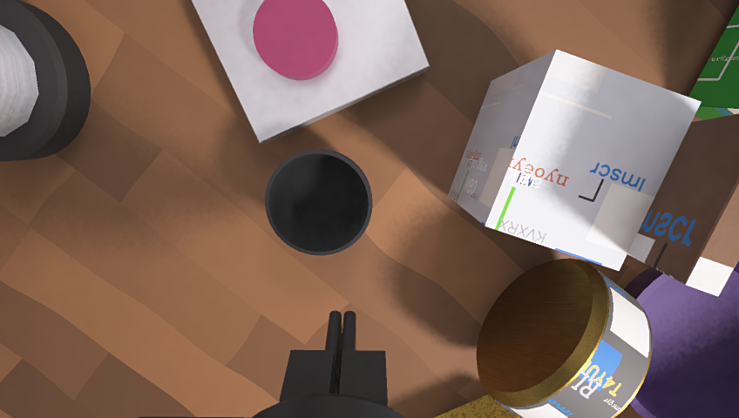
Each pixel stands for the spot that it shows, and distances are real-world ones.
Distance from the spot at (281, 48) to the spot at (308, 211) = 4 in
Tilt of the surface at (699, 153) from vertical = 12 degrees
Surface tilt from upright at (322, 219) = 90 degrees
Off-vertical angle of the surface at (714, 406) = 25 degrees
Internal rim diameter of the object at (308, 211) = 2 in
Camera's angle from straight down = 11 degrees
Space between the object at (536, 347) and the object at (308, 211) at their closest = 4 in
